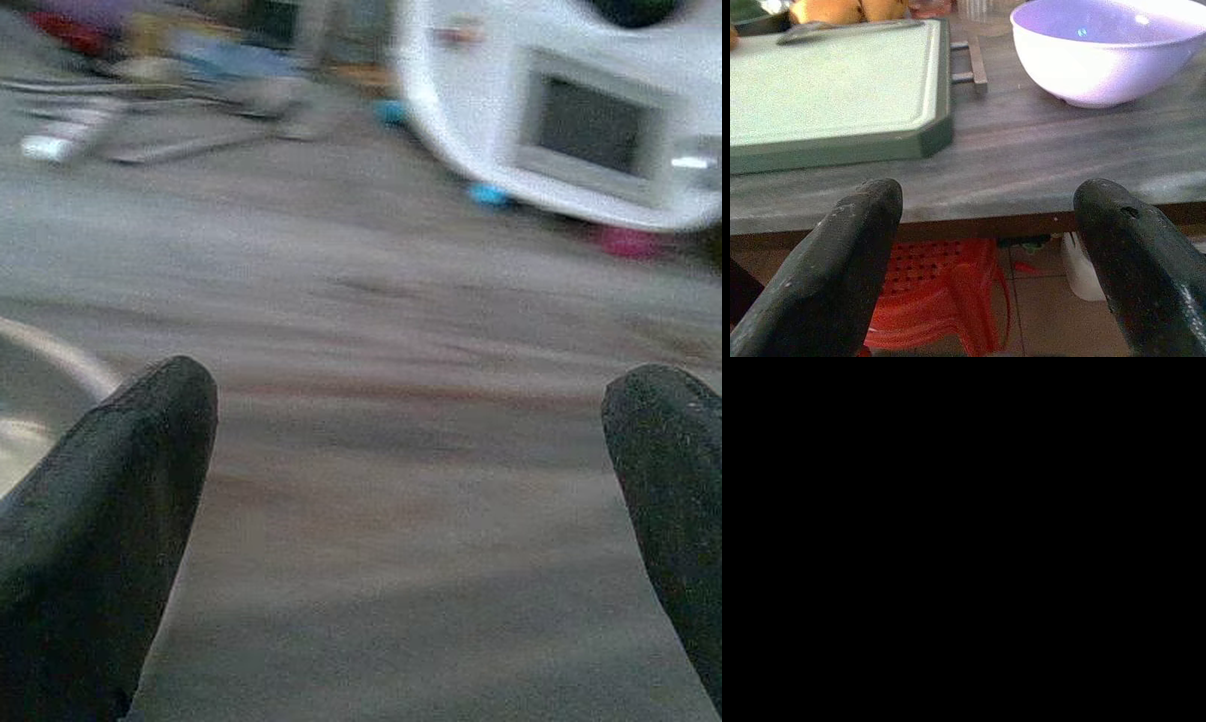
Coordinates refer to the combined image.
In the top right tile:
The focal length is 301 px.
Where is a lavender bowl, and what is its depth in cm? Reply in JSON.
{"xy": [1105, 48], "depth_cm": 17.5}
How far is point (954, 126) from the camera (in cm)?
23.5
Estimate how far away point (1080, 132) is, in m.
0.217
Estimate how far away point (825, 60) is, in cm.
31.1
